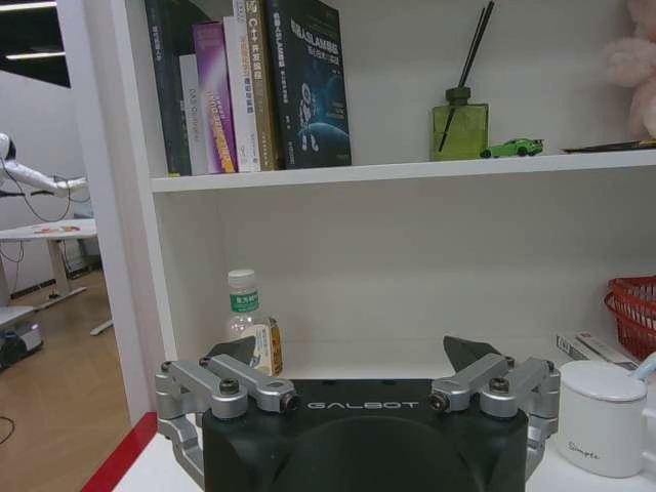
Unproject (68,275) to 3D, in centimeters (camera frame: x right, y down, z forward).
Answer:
(-279.0, 24.2, 427.8)

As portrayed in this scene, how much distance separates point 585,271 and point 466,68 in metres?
0.407

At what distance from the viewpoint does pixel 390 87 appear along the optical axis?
0.666m

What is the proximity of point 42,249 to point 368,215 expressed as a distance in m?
4.215

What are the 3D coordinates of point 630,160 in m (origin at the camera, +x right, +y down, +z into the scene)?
(0.343, -0.105, 0.458)

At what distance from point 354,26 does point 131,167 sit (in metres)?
0.430

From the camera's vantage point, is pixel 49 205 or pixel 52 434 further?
pixel 49 205

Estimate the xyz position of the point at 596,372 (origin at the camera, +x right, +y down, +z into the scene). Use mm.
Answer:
(293, 133, 444)

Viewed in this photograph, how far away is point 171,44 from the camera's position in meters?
0.523

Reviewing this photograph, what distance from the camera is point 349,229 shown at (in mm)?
726

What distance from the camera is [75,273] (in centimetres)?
445.0

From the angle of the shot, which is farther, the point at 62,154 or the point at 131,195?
the point at 62,154

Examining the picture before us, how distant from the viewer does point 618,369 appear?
1.412ft

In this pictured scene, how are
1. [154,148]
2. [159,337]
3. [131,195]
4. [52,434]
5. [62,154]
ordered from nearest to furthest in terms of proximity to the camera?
[154,148]
[131,195]
[159,337]
[52,434]
[62,154]

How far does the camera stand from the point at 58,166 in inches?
156.22

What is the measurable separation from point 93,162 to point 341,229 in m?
0.438

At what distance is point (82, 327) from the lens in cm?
288.6

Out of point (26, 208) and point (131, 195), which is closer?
point (131, 195)

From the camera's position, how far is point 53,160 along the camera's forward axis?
154.47 inches

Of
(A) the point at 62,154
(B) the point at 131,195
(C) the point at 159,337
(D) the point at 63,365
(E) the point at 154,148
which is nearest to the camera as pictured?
(E) the point at 154,148

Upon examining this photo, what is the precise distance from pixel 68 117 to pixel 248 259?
4.283 meters

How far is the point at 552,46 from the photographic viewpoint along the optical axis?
25.09 inches

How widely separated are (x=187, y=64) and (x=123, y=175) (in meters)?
0.301
